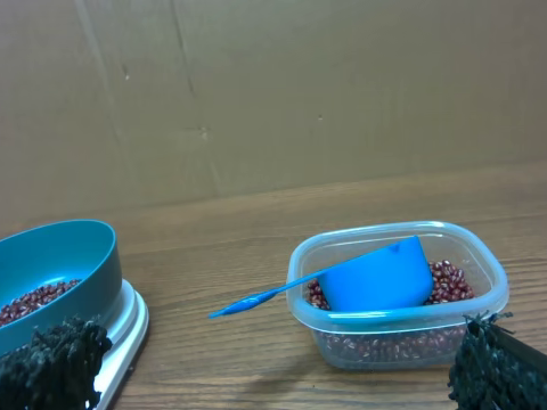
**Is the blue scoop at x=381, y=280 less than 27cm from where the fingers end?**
yes

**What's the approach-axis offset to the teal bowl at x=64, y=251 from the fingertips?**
Roughly 26.3cm ahead of the tips.

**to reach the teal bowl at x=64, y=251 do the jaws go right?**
no

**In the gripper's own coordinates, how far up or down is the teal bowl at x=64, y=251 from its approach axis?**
The up/down move of the end effector in its own frame that lines it up with the teal bowl at x=64, y=251 is 13.9cm down.

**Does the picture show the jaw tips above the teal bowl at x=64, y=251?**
No.

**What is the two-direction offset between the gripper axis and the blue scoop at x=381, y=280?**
It's 6.9cm to the right and 8.7cm down in the gripper's frame.

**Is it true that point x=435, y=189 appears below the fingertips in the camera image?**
No.

